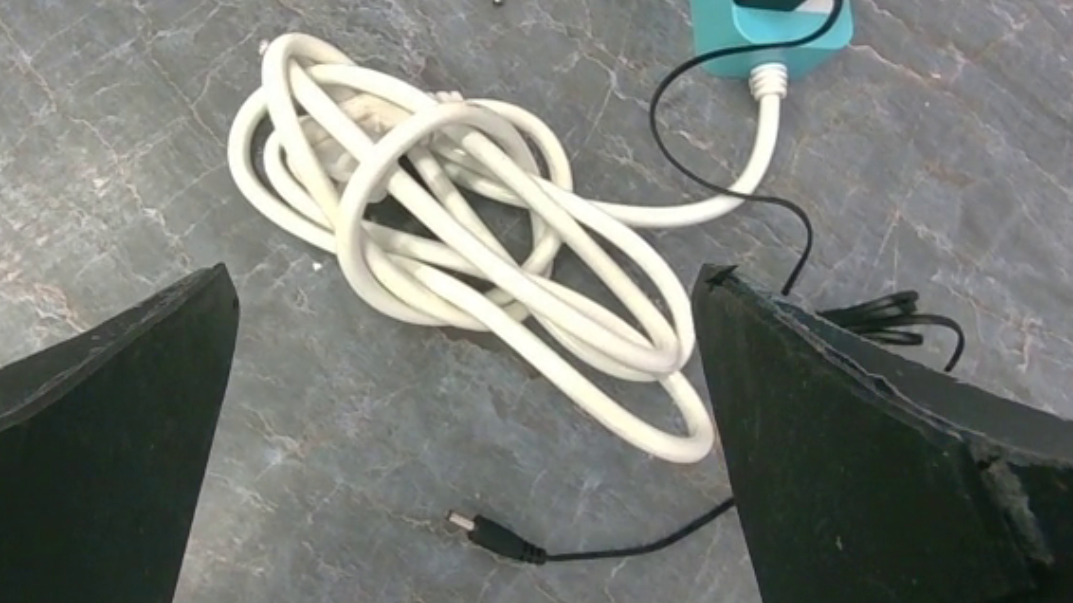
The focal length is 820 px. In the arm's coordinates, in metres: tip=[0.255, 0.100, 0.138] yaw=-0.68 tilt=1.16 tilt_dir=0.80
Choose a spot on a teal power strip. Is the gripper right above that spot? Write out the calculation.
Teal power strip: pixel (782, 23)
Going straight down, the gripper lands at: (386, 340)
Offset right in the picture ≈ 0.134 m
Offset up in the picture ≈ 0.111 m
Picture right, in the arm's axes = (cos(yaw), sin(yaw)) = (cos(-0.68), sin(-0.68)) = (0.778, -0.629)
Picture up, in the arm's axes = (-sin(yaw), cos(yaw)) = (0.629, 0.778)
Move = offset right × picture right + offset up × picture up = 0.134 × (0.778, -0.629) + 0.111 × (0.629, 0.778) = (0.174, 0.002) m
Target = tip + move = (0.255, 0.100) + (0.174, 0.002) = (0.429, 0.102) m
Distance to move = √(0.174² + 0.002²) = 0.174 m
Lined up (within 0.02 m)? 0.174 ≥ 0.02, so no
